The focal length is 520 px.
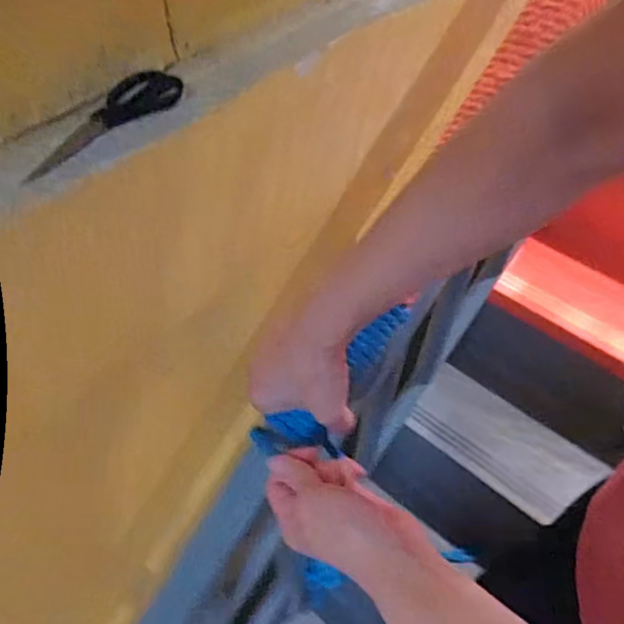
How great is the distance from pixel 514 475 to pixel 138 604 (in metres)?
0.743

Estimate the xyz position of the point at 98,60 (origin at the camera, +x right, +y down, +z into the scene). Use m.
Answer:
(-0.212, -0.249, 0.514)

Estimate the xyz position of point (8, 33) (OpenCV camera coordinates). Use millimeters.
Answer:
(-277, -254, 474)

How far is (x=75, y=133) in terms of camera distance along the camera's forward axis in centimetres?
48.4

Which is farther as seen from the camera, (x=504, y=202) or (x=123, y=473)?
(x=123, y=473)

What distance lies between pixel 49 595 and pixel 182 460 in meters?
0.346

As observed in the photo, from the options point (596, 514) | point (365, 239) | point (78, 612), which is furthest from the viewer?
point (78, 612)

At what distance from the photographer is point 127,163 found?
46.5 centimetres

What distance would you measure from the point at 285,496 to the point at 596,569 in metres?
0.222

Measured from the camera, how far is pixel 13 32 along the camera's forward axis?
0.472 meters

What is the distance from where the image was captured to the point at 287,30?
0.601m

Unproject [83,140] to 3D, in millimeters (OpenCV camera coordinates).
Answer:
(-211, -158, 480)

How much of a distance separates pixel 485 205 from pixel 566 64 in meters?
0.077

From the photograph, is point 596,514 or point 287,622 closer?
point 596,514

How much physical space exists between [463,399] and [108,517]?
0.704 metres

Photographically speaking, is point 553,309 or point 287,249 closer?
point 287,249

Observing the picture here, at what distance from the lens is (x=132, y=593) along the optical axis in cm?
96.0

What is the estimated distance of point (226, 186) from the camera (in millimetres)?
597

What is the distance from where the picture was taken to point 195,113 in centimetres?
50.8

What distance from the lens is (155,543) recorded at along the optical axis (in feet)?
3.143

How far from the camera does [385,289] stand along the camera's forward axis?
348 mm

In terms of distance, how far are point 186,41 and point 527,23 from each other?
1.168 feet

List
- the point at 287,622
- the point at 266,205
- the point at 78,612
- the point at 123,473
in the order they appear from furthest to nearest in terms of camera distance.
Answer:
the point at 287,622
the point at 78,612
the point at 123,473
the point at 266,205
